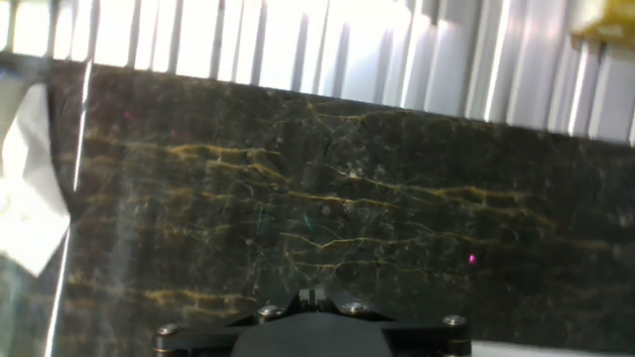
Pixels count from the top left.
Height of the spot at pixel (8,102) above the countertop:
2.9 cm.
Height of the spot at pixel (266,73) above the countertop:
0.0 cm.
